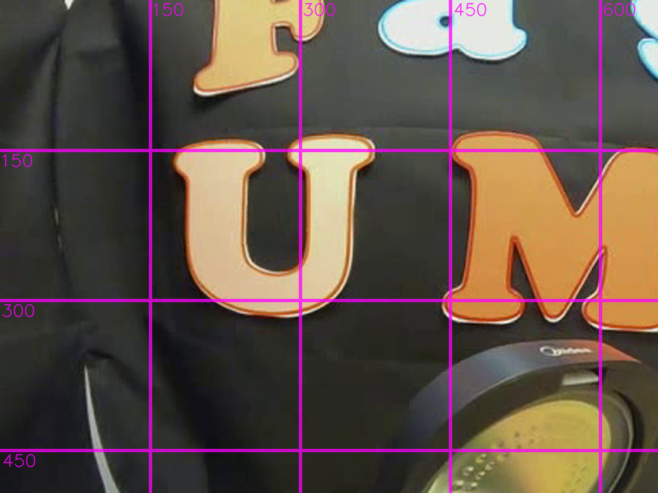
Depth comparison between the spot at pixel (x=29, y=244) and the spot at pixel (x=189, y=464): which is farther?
spot at pixel (x=189, y=464)

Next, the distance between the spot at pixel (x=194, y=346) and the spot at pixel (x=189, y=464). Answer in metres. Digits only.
0.327

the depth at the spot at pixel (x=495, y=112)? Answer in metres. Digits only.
0.740

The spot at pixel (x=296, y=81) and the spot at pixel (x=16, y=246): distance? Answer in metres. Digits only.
0.570

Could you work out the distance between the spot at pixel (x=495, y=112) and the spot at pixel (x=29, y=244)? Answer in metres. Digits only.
0.820

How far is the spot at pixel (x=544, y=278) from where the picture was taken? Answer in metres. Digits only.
0.707

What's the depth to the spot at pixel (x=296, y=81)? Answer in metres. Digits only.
0.822

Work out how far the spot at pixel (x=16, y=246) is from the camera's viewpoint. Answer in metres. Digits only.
0.793

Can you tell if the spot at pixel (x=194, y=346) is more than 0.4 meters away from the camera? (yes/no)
yes

